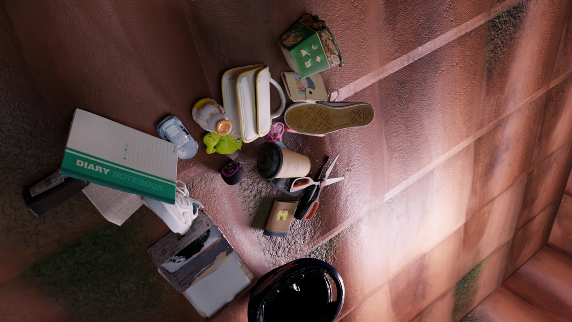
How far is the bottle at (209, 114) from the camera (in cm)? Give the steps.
Opposite edges: (196, 101), (228, 133)
Actual size parallel to the image plane ≈ 9.7 cm
Size in pixels = √((228 − 196)² + (133 − 101)²) = 45 px
Focal length ≈ 410 px
Depth = focal length × actual size / size in pixels = 410 × 9.7 / 45 = 88.4 cm
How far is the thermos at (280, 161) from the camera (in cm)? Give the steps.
Opposite edges: (256, 161), (310, 161)
Actual size parallel to the image plane ≈ 14.0 cm
Size in pixels = 310 − 256 = 54 px
Depth = focal length × actual size / size in pixels = 410 × 14.0 / 54 = 106.3 cm
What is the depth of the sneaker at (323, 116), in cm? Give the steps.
Opposite edges: (284, 118), (373, 118)
Actual size parallel to the image plane ≈ 23.6 cm
Size in pixels = 373 − 284 = 89 px
Depth = focal length × actual size / size in pixels = 410 × 23.6 / 89 = 108.7 cm
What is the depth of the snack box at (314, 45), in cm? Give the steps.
Opposite edges: (303, 14), (329, 68)
Actual size parallel to the image plane ≈ 14.0 cm
Size in pixels = √((329 − 303)² + (68 − 14)²) = 60 px
Depth = focal length × actual size / size in pixels = 410 × 14.0 / 60 = 95.7 cm
